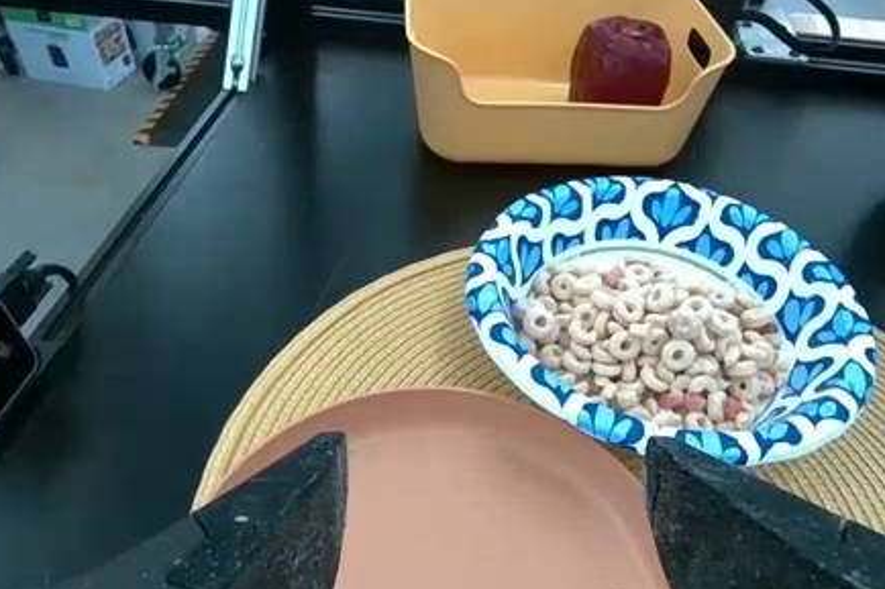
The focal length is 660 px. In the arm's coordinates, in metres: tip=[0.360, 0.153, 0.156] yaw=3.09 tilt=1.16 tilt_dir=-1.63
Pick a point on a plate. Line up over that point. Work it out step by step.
Plate: pixel (608, 215)
Going straight down, the gripper lands: below the picture
Gap right in the picture ≈ 0.081 m
Gap up in the picture ≈ 0.246 m
Picture right, in the arm's axes = (cos(yaw), sin(yaw)) = (cos(3.09), sin(3.09)) = (-0.999, 0.052)
Picture up, in the arm's axes = (-sin(yaw), cos(yaw)) = (-0.052, -0.999)
Move = gap right × picture right + gap up × picture up = 0.081 × (-0.999, 0.052) + 0.246 × (-0.052, -0.999) = (-0.094, -0.242) m
Goal = tip + move = (0.360, 0.153) + (-0.094, -0.242) = (0.266, -0.089) m
Length of the move = √((-0.094)² + (-0.242)²) = 0.260 m
Lined up already (within 0.02 m)? 0.260 ≥ 0.02, so no
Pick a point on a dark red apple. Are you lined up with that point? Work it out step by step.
Dark red apple: pixel (622, 49)
Going straight down, the gripper lands: below the picture
Gap right in the picture ≈ 0.104 m
Gap up in the picture ≈ 0.362 m
Picture right, in the arm's axes = (cos(yaw), sin(yaw)) = (cos(3.09), sin(3.09)) = (-0.999, 0.052)
Picture up, in the arm's axes = (-sin(yaw), cos(yaw)) = (-0.052, -0.999)
Move = gap right × picture right + gap up × picture up = 0.104 × (-0.999, 0.052) + 0.362 × (-0.052, -0.999) = (-0.123, -0.356) m
Goal = tip + move = (0.360, 0.153) + (-0.123, -0.356) = (0.237, -0.203) m
Length of the move = √((-0.123)² + (-0.356)²) = 0.377 m
Lined up (within 0.02 m)? 0.377 ≥ 0.02, so no
